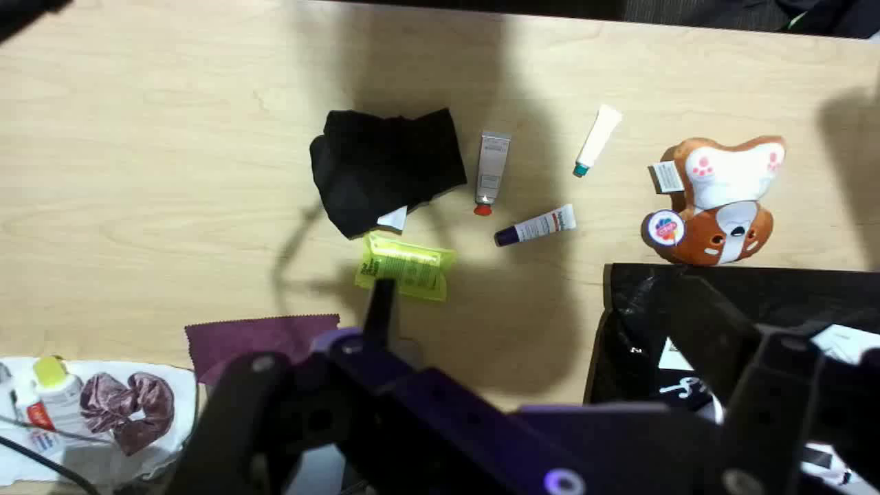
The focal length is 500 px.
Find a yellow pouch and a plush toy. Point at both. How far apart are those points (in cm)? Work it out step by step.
Yellow pouch: at (410, 263), depth ≈ 52.0 cm
Plush toy: at (716, 232), depth ≈ 49.1 cm
Difference in the image plane ≈ 30.1 cm
Depth difference = 52.0 - 49.1 = 2.9 cm
Distance = √(difference in the image plane² + depth difference²) = √(30.1² + 2.9²) = 30.2 cm
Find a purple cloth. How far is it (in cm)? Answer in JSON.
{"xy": [224, 339], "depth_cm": 55.0}
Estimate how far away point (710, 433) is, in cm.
9.0
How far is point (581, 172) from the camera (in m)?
0.508
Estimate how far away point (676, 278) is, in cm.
53.9
